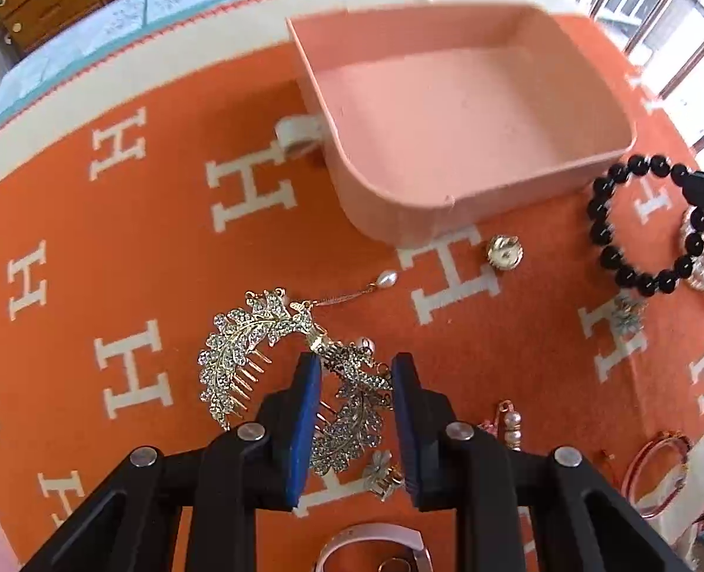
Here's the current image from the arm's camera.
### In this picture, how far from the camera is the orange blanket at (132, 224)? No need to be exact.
177mm.

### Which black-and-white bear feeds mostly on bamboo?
The giant panda

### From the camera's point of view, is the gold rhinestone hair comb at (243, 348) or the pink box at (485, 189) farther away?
The gold rhinestone hair comb.

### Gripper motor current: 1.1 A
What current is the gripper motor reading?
1.1 A

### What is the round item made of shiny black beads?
A beaded bracelet

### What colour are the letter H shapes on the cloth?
White or cream

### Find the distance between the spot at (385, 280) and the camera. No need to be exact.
170mm.

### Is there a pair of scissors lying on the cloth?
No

